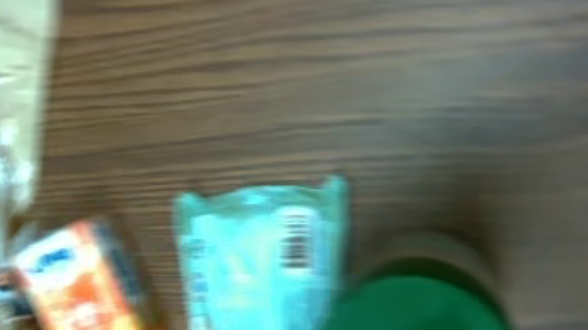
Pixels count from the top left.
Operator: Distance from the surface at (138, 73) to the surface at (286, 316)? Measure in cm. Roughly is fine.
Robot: 14 centimeters
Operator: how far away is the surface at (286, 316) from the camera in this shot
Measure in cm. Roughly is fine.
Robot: 26 centimeters
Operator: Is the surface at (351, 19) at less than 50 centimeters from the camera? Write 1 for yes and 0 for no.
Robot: 1
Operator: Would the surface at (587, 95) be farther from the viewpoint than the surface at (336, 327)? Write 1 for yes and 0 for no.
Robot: 1
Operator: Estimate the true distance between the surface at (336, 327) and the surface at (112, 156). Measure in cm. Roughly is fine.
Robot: 17 centimeters
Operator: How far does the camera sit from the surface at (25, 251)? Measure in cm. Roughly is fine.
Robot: 30 centimeters
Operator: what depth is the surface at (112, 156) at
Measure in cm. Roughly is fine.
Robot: 31 centimeters
